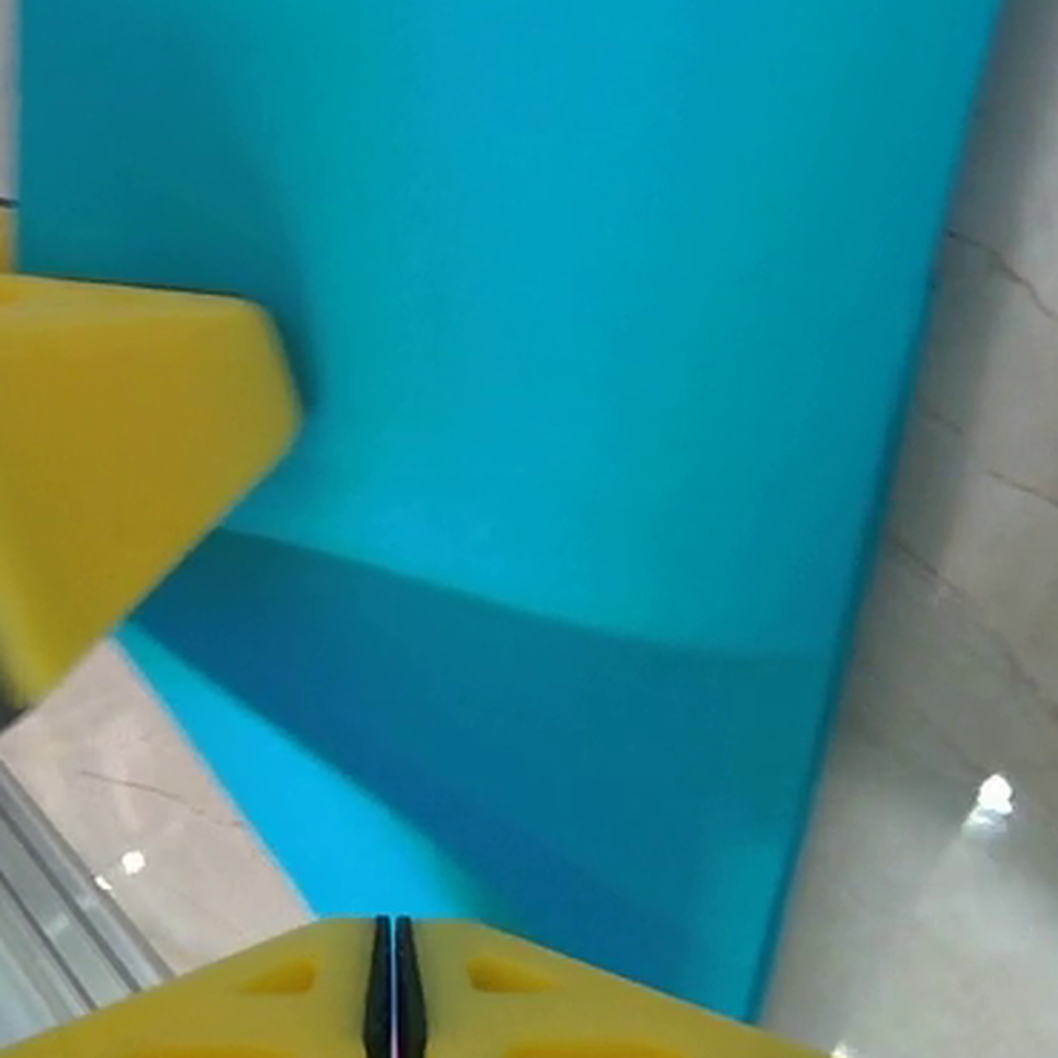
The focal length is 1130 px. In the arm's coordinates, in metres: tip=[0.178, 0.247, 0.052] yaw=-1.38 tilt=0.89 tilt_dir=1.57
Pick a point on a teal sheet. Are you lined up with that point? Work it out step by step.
Teal sheet: at (570, 147)
Spot straight below the gripper: (675, 816)
Gap right in the image ≈ -0.010 m
Gap up in the image ≈ 0.065 m
Image right, in the arm's axes = (cos(yaw), sin(yaw)) = (cos(-1.38), sin(-1.38)) = (0.190, -0.982)
Image up, in the arm's axes = (-sin(yaw), cos(yaw)) = (0.982, 0.190)
Move = gap right × image right + gap up × image up = -0.010 × (0.190, -0.982) + 0.065 × (0.982, 0.190) = (0.062, 0.022) m
New position = tip + move = (0.178, 0.247) + (0.062, 0.022) = (0.240, 0.269) m
Length of the move = √(0.062² + 0.022²) = 0.066 m
Lined up (within 0.02 m)? 0.066 ≥ 0.02, so no
